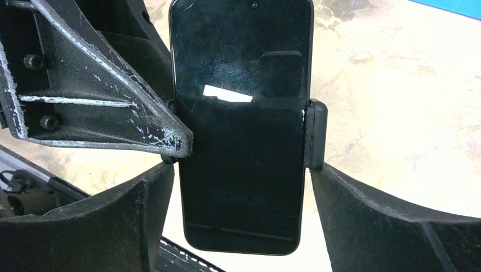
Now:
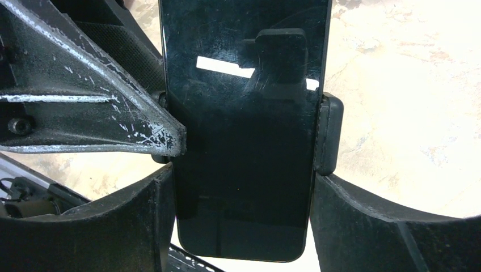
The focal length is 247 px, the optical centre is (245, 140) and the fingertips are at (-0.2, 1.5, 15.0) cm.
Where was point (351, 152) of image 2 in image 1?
[340, 157]
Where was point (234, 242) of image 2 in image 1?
[234, 236]
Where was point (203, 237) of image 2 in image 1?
[205, 230]
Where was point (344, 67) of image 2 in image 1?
[336, 76]
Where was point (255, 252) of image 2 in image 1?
[253, 245]
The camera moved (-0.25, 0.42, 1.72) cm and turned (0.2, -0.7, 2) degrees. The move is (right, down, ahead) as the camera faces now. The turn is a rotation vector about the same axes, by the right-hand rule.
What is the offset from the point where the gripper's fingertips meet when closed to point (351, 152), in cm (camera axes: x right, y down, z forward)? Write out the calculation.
Same point in image 1: (340, 157)
Lens distortion: small
With the camera's turn undone = (340, 157) rotated by (-0.2, 0.7, -2) degrees = (344, 155)
Disparity in x = 344 - 351 = -7 px, too small to triangulate
Depth ≈ 31.8 cm
Right of the camera ≈ 13.8 cm
Down from the camera ≈ 1.6 cm
Offset = (right, down, depth) - fingertips = (13.8, 1.6, 31.8) - (-0.2, 1.5, 15.0) = (14.0, 0.1, 16.8) cm
Between the fingers? no
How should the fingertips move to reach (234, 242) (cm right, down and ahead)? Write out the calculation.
Same point in image 1: (234, 236)
Lens distortion: small
With the camera's turn undone = (234, 236) rotated by (-0.2, 0.7, -2) degrees = (240, 237)
Disparity in x = 240 - 234 = 6 px, too small to triangulate
Depth ≈ 13.2 cm
Right of the camera = (x - centre x) × depth / focal length = (234 - 245) × 13.2 / 247 = -0.6 cm
Down from the camera = (y - centre y) × depth / focal length = (242 - 140) × 13.2 / 247 = 5.5 cm
Offset = (right, down, depth) - fingertips = (-0.6, 5.5, 13.2) - (-0.2, 1.5, 15.0) = (-0.4, 4.0, -1.8) cm
Between the fingers? maybe
